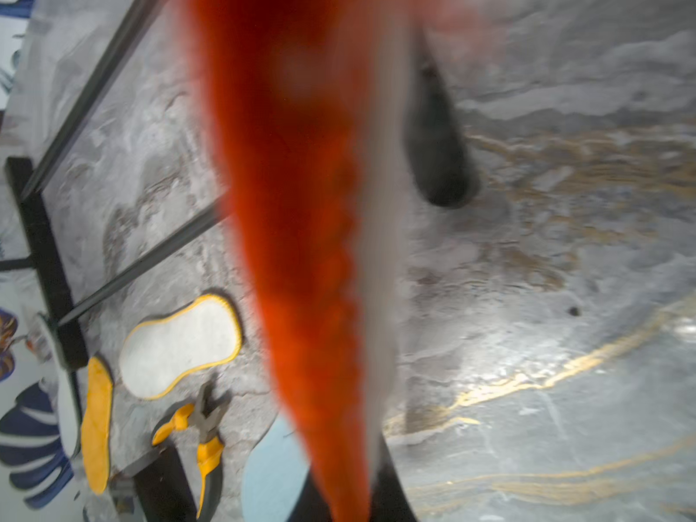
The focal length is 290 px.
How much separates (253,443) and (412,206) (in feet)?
0.818

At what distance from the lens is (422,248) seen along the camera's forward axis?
0.175 m

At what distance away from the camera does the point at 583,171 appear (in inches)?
5.22

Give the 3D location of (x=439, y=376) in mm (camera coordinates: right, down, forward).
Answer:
(56, 66, 180)

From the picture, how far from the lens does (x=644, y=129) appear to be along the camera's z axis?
12.1 centimetres

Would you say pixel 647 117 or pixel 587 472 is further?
pixel 587 472

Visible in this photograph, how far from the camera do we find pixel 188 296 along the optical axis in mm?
302

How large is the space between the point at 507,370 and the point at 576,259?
0.065 meters

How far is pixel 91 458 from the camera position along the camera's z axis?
47.4 centimetres

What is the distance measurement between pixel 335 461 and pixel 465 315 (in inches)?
4.78

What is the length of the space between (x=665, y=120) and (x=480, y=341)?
0.122 metres

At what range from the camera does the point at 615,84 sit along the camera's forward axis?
12.3 centimetres

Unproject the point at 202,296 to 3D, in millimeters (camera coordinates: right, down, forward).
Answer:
(-135, 30, 277)

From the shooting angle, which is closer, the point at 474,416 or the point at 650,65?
the point at 650,65

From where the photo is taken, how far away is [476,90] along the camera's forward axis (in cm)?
15.0

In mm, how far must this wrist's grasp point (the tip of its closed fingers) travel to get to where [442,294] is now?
98

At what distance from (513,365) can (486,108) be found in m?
0.129

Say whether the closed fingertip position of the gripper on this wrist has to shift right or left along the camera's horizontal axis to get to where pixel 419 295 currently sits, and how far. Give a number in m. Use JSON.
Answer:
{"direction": "right", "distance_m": 0.041}

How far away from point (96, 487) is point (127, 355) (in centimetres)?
29.6

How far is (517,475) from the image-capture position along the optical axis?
164 mm

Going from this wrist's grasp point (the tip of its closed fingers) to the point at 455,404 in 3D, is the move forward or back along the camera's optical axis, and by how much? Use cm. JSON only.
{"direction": "forward", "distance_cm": 8.0}

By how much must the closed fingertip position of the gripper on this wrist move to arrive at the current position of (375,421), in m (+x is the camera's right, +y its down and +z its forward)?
(0.017, 0.056, 0.111)

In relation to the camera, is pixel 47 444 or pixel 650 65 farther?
pixel 47 444

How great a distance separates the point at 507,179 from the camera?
14.8 cm

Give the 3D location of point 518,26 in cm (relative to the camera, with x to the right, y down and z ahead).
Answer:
(8.3, -10.6, 13.8)

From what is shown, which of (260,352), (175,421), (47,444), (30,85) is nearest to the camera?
(260,352)

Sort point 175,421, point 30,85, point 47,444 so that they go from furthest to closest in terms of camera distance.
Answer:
point 47,444 > point 30,85 > point 175,421
